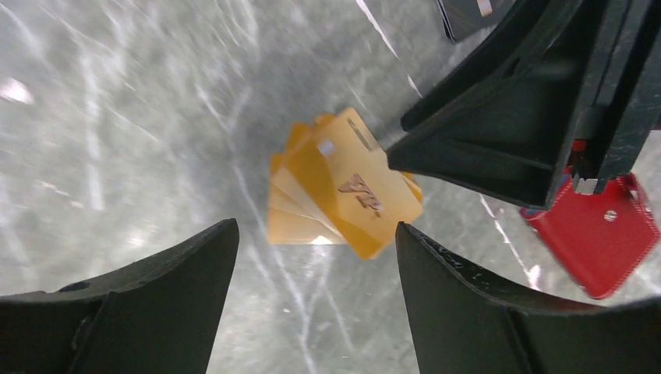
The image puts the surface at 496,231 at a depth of 25.2 cm.
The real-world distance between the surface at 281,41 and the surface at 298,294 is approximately 15.7 cm.
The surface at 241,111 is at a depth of 19.5 cm.
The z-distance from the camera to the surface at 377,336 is 24.3 cm.
